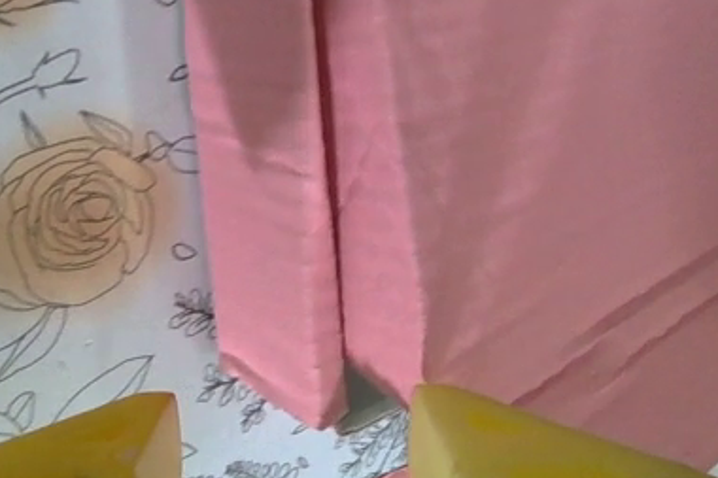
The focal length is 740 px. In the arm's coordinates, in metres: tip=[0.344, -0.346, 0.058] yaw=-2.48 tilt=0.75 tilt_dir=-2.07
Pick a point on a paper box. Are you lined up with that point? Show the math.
Paper box: at (579, 42)
Spot straight below the gripper: (146, 335)
Gap right in the image ≈ 0.057 m
Gap up in the image ≈ 0.047 m
Image right, in the arm's axes = (cos(yaw), sin(yaw)) = (cos(-2.48), sin(-2.48)) = (-0.789, -0.614)
Image up, in the arm's axes = (-sin(yaw), cos(yaw)) = (0.614, -0.789)
Move = gap right × image right + gap up × image up = 0.057 × (-0.789, -0.614) + 0.047 × (0.614, -0.789) = (-0.016, -0.072) m
Goal = tip + move = (0.344, -0.346) + (-0.016, -0.072) = (0.328, -0.418) m
Distance to move = √((-0.016)² + (-0.072)²) = 0.074 m
Lined up (within 0.02 m)? 0.074 ≥ 0.02, so no
